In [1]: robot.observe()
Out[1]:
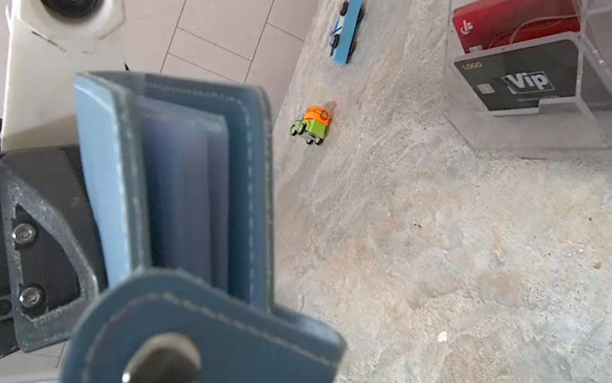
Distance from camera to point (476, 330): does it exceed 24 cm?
Yep
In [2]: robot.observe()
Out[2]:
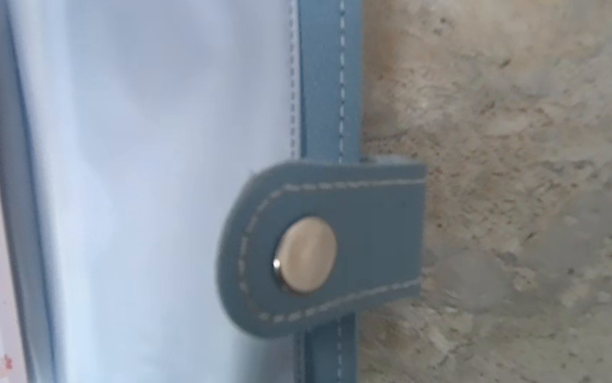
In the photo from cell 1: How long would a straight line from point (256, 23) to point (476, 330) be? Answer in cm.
54.8
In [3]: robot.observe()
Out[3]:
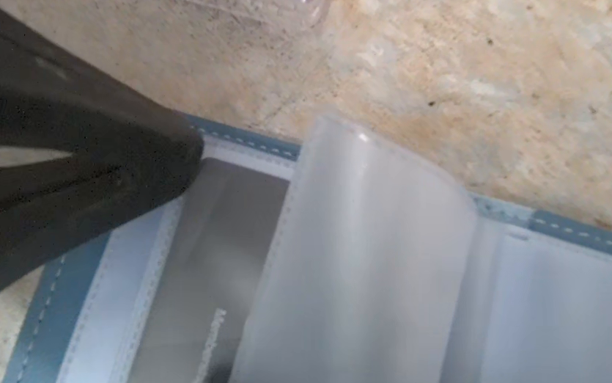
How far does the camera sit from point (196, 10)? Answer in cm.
12.3
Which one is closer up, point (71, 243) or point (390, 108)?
point (71, 243)
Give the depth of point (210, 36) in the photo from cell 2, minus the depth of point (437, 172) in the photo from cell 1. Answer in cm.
-31.1
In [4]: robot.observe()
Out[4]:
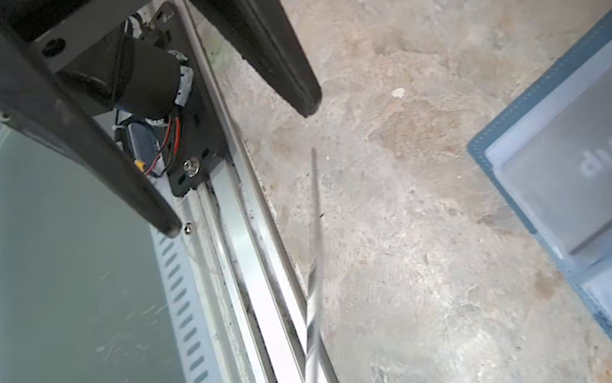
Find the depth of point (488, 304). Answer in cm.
26.9
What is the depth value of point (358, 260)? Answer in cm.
32.5
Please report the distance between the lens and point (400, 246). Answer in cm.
30.7
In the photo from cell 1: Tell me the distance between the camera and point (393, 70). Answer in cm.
49.3
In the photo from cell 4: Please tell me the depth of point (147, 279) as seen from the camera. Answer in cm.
46.1
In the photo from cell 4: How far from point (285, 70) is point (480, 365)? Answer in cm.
20.4
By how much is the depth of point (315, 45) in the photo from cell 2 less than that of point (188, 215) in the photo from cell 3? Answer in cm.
2.1
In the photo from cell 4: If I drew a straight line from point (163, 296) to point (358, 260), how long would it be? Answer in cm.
20.1
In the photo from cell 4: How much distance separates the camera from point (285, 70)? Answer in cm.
12.9
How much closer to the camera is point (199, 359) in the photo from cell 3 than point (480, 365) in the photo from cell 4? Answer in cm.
16.3
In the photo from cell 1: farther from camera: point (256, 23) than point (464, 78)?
Yep
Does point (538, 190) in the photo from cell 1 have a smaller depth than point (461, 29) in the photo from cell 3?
Nope
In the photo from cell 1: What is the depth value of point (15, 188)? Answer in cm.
16.4
